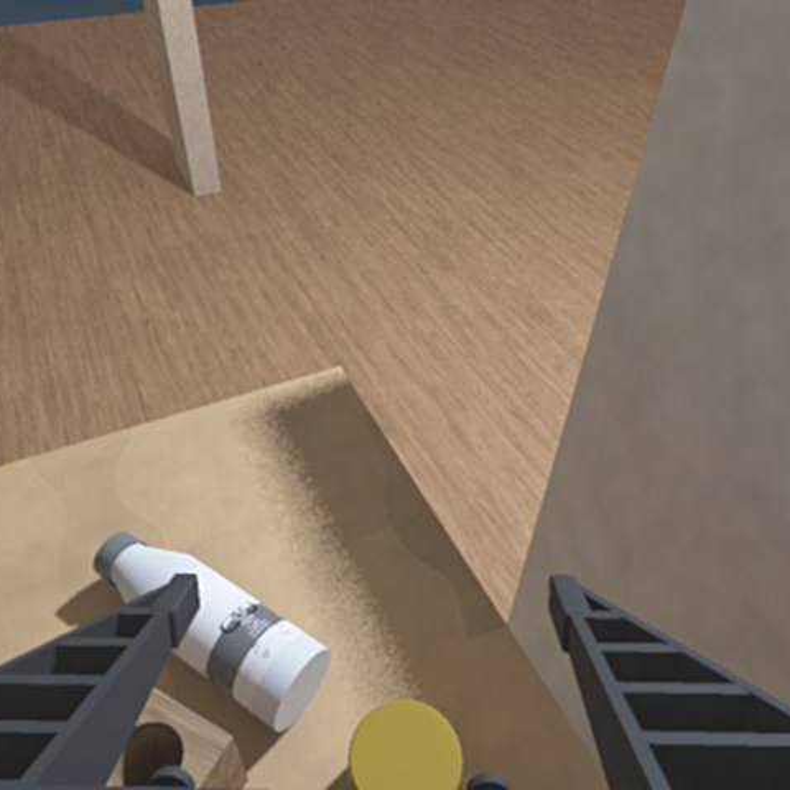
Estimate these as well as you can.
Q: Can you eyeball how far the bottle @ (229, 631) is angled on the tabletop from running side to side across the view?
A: 33 deg
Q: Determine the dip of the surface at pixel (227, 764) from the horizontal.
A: 90 deg
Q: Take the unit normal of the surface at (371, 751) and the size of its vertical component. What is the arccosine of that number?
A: 0 deg
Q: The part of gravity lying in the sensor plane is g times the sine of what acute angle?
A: 46 deg
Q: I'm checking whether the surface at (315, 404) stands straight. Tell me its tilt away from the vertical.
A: 90 deg
